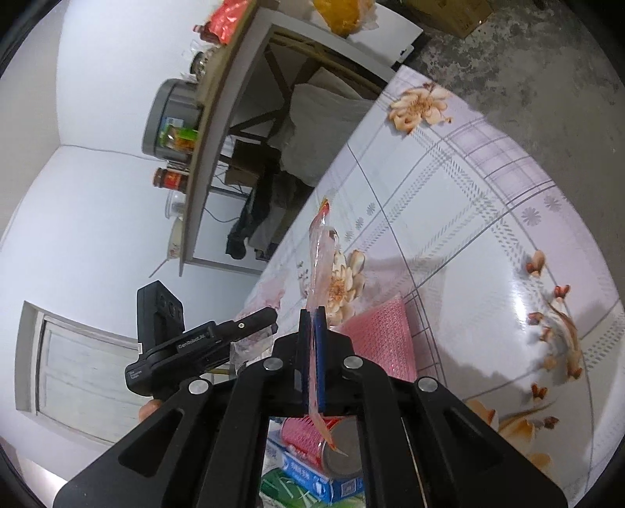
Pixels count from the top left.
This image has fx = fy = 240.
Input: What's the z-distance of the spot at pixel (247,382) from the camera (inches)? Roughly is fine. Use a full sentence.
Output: Measured from the camera, the spot at pixel (247,382) is 3in away.
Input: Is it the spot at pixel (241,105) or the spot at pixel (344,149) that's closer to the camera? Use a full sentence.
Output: When the spot at pixel (241,105) and the spot at pixel (344,149) are compared by distance to the camera, the closer is the spot at pixel (344,149).
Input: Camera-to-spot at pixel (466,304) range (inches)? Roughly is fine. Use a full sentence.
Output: Along the camera's viewing axis, the spot at pixel (466,304) is 5in out.
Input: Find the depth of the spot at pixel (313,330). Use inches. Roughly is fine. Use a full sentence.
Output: The z-distance from the camera to the spot at pixel (313,330) is 4in.
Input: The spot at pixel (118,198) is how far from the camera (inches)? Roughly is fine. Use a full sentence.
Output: The range from the camera to the spot at pixel (118,198) is 63in.
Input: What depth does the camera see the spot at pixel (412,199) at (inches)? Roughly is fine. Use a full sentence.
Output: The camera is separated from the spot at pixel (412,199) by 8in.
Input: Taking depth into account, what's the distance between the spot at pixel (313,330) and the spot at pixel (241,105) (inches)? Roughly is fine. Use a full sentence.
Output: The vector from the spot at pixel (313,330) to the spot at pixel (241,105) has a length of 64in.
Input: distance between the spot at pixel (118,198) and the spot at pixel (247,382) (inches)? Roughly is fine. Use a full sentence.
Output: Going straight from the spot at pixel (118,198) to the spot at pixel (247,382) covers 93in.
